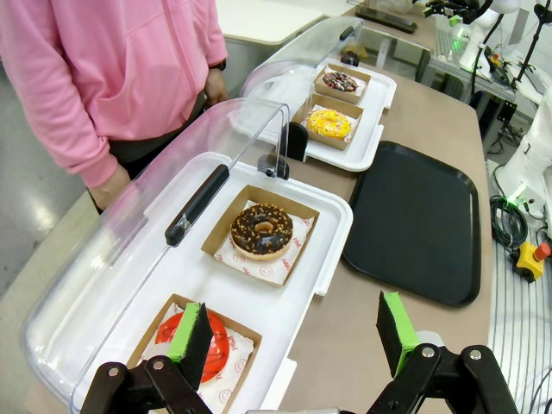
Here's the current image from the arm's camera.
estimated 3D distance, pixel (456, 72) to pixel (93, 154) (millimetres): 1421
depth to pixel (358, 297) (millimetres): 436
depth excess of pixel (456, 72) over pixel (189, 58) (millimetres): 626
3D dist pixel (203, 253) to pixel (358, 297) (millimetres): 240
